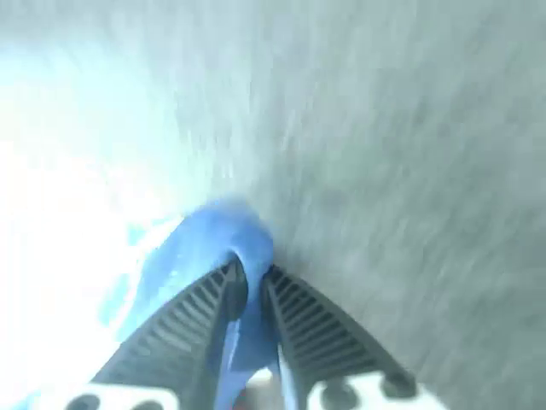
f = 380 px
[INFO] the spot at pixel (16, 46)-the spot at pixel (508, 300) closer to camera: The spot at pixel (508, 300)
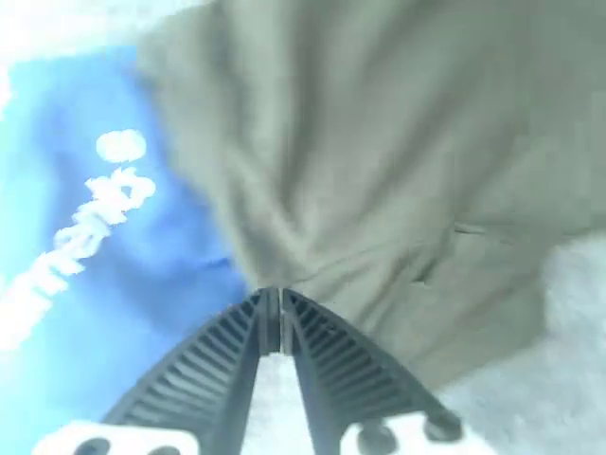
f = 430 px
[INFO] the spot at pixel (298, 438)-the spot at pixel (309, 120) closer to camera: The spot at pixel (309, 120)
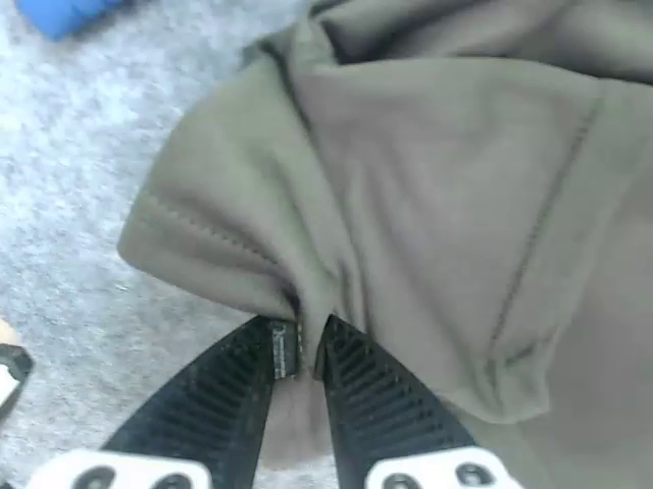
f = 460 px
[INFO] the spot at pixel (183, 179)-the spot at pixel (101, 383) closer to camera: The spot at pixel (183, 179)
